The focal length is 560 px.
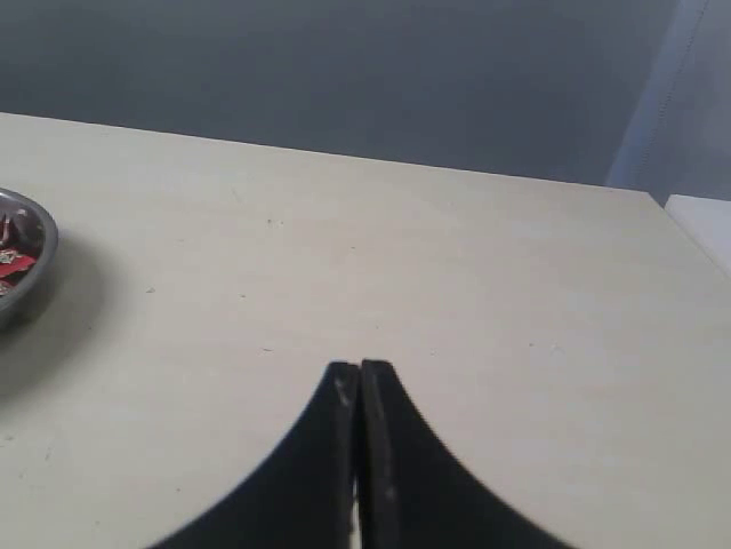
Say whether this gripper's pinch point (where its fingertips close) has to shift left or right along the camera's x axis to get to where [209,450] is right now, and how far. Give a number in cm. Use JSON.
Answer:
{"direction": "left", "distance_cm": 8.8}

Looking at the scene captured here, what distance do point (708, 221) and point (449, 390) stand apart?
46.8 cm

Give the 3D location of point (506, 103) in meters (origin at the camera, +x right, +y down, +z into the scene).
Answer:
(0.218, -0.227, 0.862)

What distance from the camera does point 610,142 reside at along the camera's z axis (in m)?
0.894

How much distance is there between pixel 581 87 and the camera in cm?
85.1

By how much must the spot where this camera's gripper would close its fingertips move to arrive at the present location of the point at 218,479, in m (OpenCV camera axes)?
(-0.079, 0.092, 0.190)

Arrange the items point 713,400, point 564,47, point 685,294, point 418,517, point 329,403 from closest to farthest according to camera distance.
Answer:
point 418,517
point 329,403
point 713,400
point 685,294
point 564,47

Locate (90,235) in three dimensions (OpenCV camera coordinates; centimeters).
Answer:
(-23.0, -1.5, 47.7)

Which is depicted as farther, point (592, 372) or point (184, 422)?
point (592, 372)

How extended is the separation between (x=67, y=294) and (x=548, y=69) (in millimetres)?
714

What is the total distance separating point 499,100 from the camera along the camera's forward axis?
0.859 m

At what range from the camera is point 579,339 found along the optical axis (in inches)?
17.82

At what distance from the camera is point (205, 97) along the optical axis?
86.1 centimetres

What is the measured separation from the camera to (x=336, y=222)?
0.552 meters

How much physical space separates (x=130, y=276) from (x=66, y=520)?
20.0cm

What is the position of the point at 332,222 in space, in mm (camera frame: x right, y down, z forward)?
(-30, -29, 551)

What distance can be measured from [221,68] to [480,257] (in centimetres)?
52.5

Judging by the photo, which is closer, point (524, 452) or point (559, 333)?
point (524, 452)

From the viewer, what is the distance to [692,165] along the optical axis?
91.0cm

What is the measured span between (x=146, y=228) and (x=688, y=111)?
803mm

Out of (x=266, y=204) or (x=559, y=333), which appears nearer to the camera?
(x=559, y=333)

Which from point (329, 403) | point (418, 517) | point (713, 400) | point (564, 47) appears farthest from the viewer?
point (564, 47)

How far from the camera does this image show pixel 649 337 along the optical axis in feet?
1.531

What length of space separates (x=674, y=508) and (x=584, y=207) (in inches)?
15.21

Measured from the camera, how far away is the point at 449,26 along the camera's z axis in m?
0.809

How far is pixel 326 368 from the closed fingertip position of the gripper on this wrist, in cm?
27.3

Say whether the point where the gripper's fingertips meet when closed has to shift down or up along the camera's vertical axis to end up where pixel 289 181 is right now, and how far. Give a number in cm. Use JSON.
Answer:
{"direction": "up", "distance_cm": 10.9}
